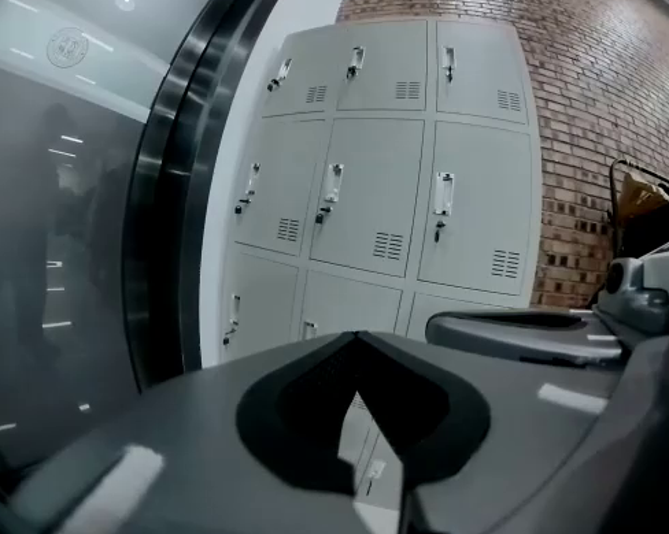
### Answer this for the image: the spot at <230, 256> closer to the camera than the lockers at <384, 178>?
no

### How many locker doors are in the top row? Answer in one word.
Three

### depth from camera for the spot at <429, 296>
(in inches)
Its depth is about 18.5 inches.

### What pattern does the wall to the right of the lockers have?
Reddish-brown brickwork

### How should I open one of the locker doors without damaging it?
Make sure it is unlocked, then pull gently on its handle without bending the key.

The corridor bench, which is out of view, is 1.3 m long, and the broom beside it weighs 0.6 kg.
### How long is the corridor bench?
The corridor bench is 1.3 m long.

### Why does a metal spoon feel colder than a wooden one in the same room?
Metal conducts heat away from your hand faster than wood does.

